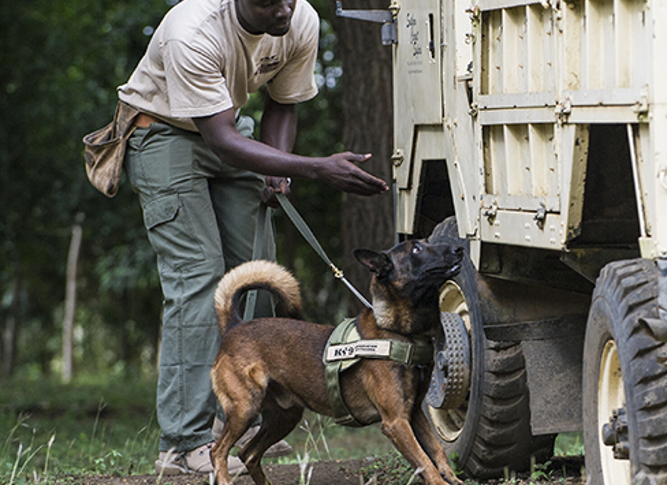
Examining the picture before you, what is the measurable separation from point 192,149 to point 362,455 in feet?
8.63

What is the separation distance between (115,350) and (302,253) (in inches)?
343

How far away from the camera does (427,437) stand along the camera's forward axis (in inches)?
386

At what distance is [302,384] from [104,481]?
5.13 feet

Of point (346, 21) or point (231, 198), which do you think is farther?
point (346, 21)

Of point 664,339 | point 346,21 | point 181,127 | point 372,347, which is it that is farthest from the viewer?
point 346,21

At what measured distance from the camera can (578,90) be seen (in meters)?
7.54

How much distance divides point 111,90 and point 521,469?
47.3 ft

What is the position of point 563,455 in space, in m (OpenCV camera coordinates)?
(1.12, 1.04, 11.42)

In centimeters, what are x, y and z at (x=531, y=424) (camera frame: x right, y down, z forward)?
(80, 74, 955)

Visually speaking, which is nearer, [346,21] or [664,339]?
[664,339]

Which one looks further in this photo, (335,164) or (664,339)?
(335,164)

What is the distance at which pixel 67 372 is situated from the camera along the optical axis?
30603 millimetres

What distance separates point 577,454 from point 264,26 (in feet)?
9.38

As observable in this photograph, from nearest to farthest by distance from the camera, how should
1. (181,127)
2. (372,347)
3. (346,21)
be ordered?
(372,347)
(181,127)
(346,21)

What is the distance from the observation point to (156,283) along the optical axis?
26.7m

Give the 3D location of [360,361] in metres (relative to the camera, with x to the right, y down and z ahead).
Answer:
(0.11, 0.48, 9.55)

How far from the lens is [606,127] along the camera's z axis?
774 cm

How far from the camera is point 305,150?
23.3 m

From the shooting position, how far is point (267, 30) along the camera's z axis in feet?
34.0

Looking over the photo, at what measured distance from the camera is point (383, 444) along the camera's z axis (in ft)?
48.9

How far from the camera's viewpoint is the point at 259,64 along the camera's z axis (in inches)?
431

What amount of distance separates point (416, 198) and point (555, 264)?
1458 mm
